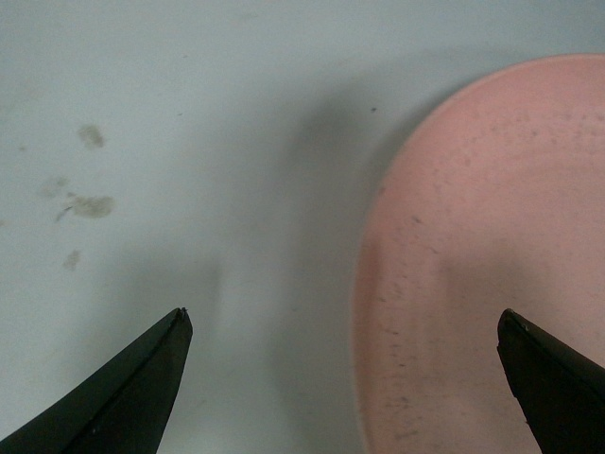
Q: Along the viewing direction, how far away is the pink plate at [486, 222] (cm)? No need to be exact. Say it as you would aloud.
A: fifteen centimetres
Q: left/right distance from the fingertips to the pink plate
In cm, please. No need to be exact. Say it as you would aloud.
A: right six centimetres
